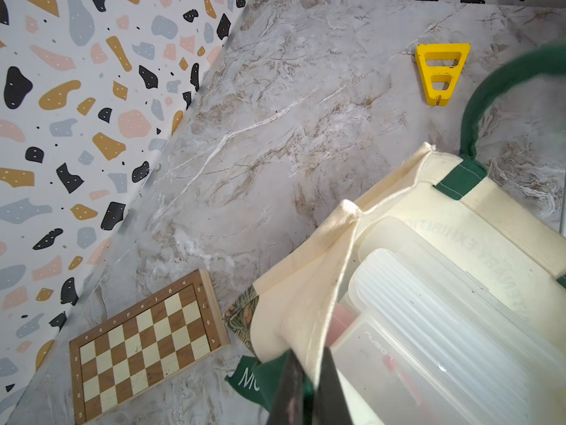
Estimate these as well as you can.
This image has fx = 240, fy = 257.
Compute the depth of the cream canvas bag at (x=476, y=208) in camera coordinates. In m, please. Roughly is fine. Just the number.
0.25

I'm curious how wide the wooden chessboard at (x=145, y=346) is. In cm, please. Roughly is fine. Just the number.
12

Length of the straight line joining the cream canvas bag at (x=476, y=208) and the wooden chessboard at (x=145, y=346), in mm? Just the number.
473

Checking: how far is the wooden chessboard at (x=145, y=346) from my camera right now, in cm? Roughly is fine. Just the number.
36

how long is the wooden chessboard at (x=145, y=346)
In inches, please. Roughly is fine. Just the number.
9

